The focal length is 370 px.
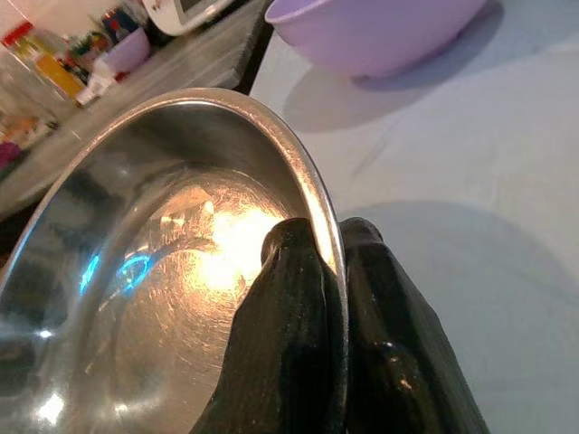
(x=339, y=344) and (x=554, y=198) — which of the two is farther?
(x=554, y=198)

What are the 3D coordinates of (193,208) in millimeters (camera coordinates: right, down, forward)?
(-41, -2, 150)

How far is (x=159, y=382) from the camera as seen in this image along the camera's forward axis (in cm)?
13.5

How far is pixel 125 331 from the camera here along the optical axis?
6.06 inches

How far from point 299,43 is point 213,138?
3.47 inches

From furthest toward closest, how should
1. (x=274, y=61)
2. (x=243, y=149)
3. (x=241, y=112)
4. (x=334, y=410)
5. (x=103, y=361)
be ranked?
(x=274, y=61) → (x=103, y=361) → (x=243, y=149) → (x=241, y=112) → (x=334, y=410)

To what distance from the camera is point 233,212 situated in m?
0.14

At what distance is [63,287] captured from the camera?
0.16 metres

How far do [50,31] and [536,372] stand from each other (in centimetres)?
135.4

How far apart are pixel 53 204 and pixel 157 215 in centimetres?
4.5

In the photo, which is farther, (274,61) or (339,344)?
(274,61)

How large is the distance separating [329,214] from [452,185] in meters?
0.08

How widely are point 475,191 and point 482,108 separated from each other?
0.153 feet

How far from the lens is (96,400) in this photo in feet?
0.48

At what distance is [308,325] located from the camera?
5.9 centimetres

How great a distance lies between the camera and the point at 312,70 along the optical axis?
0.29 m

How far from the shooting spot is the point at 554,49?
5.90 inches

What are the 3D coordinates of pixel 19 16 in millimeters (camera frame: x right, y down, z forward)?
(-780, -559, 1036)

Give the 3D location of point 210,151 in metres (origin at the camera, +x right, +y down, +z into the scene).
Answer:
(-0.031, -0.023, 0.139)

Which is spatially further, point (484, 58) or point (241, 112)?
point (484, 58)

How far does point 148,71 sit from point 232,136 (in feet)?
2.53

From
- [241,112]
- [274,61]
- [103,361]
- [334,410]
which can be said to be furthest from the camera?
[274,61]

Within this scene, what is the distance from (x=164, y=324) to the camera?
0.14 meters
